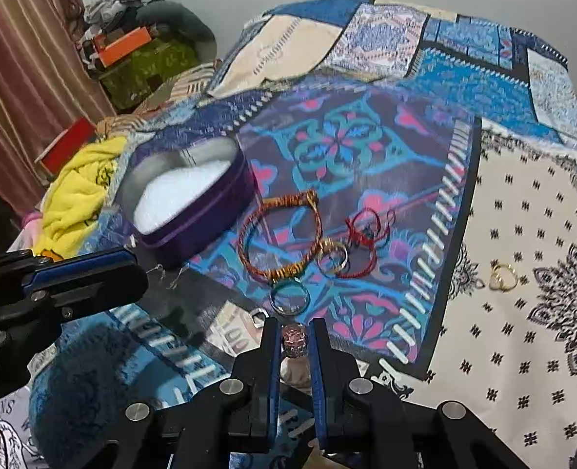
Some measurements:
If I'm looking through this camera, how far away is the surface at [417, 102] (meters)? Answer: approx. 0.240 meters
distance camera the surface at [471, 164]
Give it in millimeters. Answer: approx. 183 millimeters
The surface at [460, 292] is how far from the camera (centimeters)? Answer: approx. 15.1 centimeters
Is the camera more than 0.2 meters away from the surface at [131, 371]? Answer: no
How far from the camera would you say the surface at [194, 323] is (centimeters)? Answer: approx. 16.0 centimeters
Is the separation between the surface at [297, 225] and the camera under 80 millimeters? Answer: no
